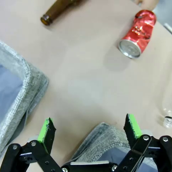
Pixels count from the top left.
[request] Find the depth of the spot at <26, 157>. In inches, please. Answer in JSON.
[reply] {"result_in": 3.4}
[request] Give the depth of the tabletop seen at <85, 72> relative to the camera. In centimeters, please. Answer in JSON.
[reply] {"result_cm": 19.5}
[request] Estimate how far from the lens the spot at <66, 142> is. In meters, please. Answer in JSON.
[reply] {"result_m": 0.179}
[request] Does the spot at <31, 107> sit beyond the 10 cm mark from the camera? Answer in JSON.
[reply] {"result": true}
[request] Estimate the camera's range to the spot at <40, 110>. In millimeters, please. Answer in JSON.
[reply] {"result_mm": 187}
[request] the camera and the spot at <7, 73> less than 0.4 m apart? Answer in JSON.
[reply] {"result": true}
